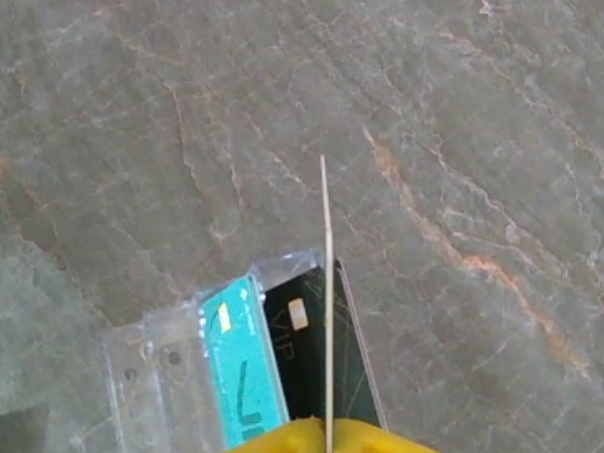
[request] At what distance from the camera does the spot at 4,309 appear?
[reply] 33.3 cm.
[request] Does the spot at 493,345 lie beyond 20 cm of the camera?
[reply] Yes.
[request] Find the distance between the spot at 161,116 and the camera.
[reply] 36.6 cm.
